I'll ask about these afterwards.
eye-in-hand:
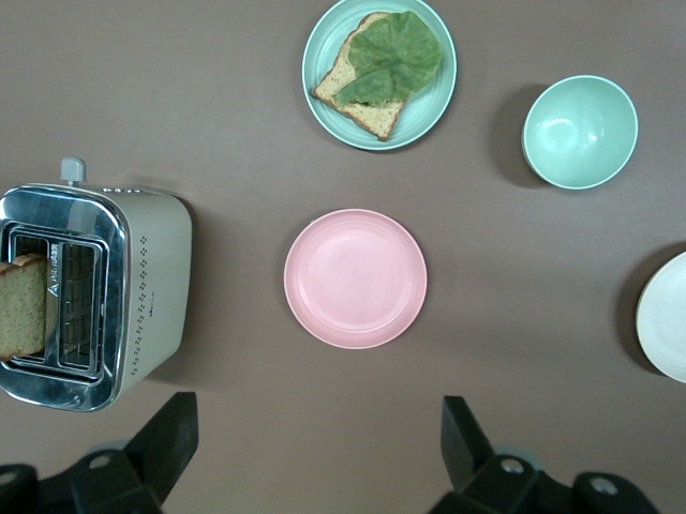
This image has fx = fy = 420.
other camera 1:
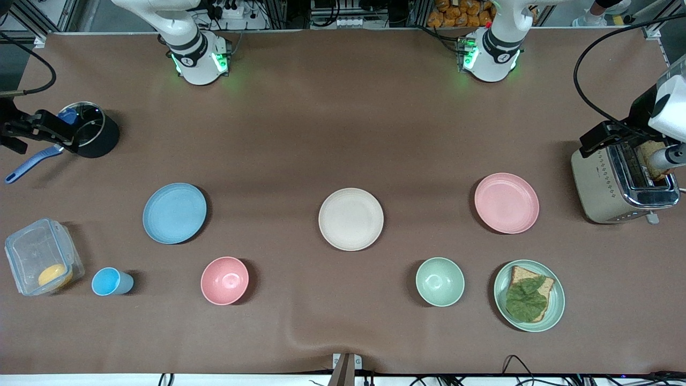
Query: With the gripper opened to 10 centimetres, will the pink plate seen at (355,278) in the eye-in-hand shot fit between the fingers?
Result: no
